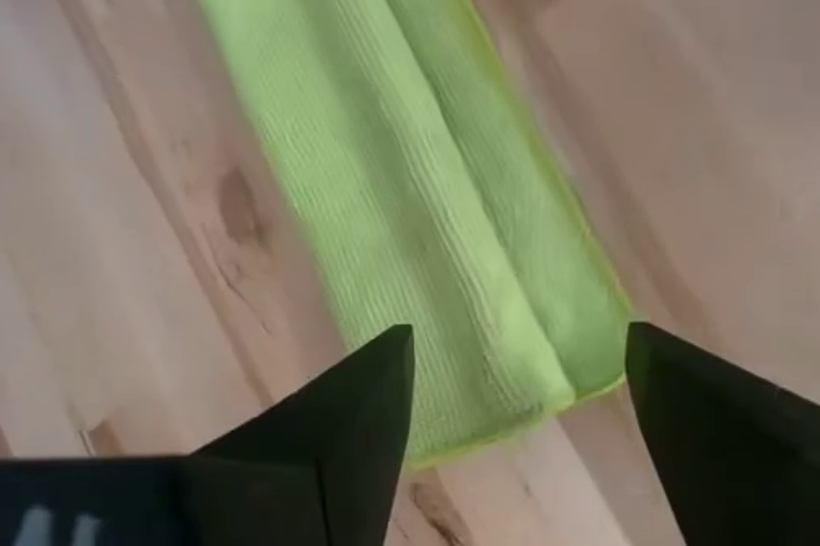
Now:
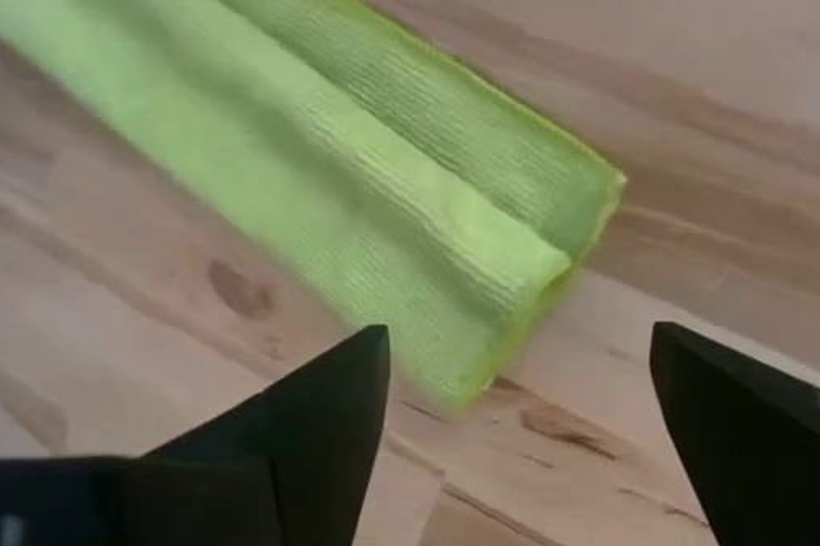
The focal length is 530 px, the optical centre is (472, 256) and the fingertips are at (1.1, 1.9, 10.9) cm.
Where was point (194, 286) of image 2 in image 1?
[201, 176]
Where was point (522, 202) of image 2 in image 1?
[556, 325]
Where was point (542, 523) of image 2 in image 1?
out of view
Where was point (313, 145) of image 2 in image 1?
[409, 177]
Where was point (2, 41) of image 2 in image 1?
out of view
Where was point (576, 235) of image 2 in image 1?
[590, 379]
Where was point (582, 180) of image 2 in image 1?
[615, 334]
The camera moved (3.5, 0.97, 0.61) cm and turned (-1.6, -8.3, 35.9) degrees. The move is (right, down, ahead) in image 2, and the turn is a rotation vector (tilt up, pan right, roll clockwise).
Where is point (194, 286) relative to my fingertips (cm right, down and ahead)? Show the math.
Match in image 1: (201, 176)
Lens distortion: small
Corrected for the turn = (201, 176) rotated by (1.6, 8.3, -35.9) degrees = (287, 309)
Shift in x = 287 − 194 = 93 px
Pixels from centre = 287 − 472 = -185 px
Depth = (focal length × move right − pixels from centre × move ahead) / shift = (530 × 3.5 − (-185) × 0.61) / 93 = (1855 − (-112.85)) / 93 = 1967.85 / 93 = 21.2 cm
Right of the camera = (x − centre x) × depth / focal length = (194 − 472) × 21.2 / 530 = -11.1 cm
Down from the camera = (y − centre y) × depth / focal length = (286 − 256) × 21.2 / 530 = 1.2 cm
Offset = (right, down, depth) − fingertips = (-11.1, 1.2, 21.2) − (1.1, 1.9, 10.9) = (-12.2, -0.7, 10.3) cm
Would closing now pinch that exact spot? no
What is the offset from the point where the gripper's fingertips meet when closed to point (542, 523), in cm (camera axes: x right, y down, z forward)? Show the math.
Match in image 1: out of view, so can't triangulate
Estimated depth ≈ 17.1 cm
Right of the camera = (x − centre x) × depth / focal length = (542 − 472) × 17.1 / 530 = 2.3 cm
Down from the camera = (y − centre y) × depth / focal length = (523 − 256) × 17.1 / 530 = 8.6 cm
Offset = (right, down, depth) − fingertips = (2.3, 8.6, 17.1) − (1.1, 1.9, 10.9) = (1.2, 6.7, 6.2) cm
Would closing now pinch that exact spot? no
